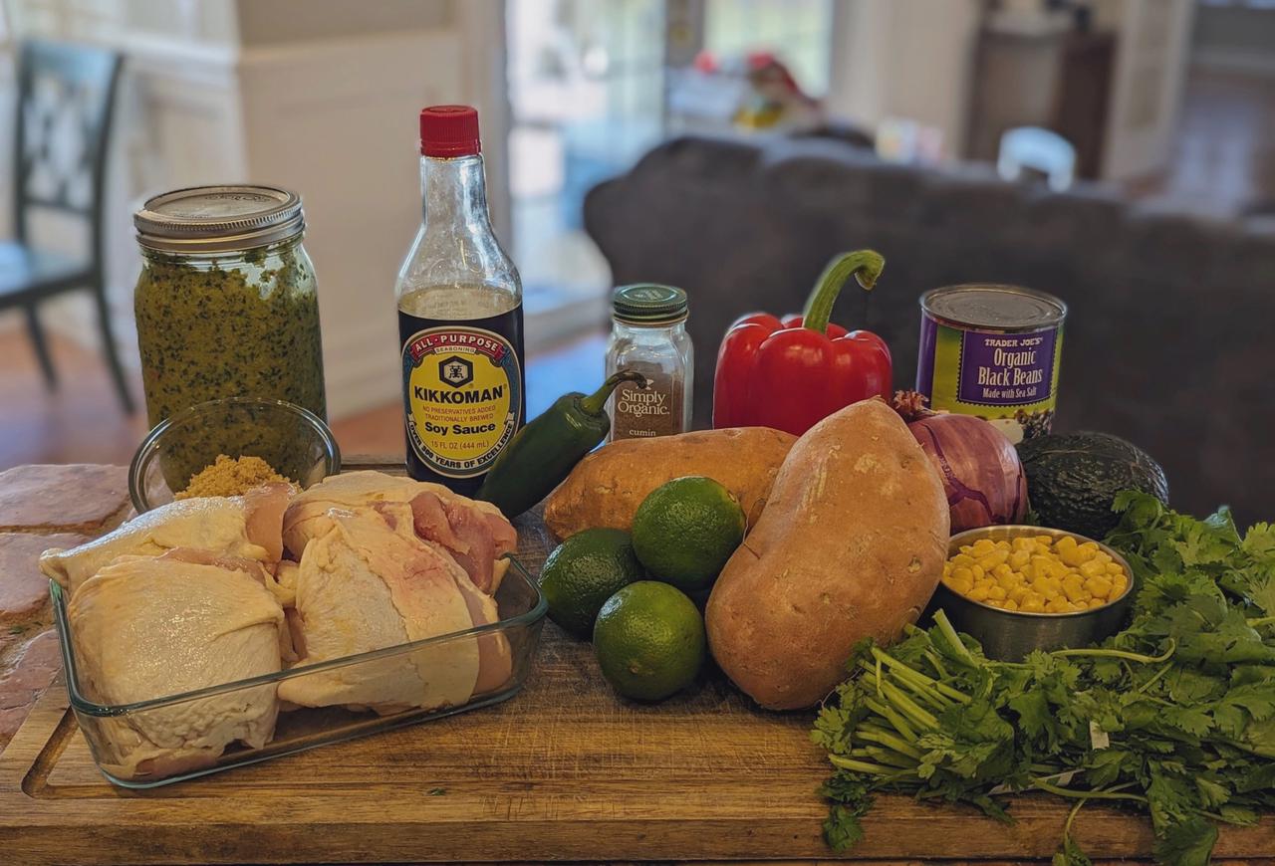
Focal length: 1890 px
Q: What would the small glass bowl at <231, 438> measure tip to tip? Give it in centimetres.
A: 10.6cm.
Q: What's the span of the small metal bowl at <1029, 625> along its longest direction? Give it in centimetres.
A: 8.6cm.
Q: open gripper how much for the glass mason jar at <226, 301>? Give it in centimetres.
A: 9.3cm.
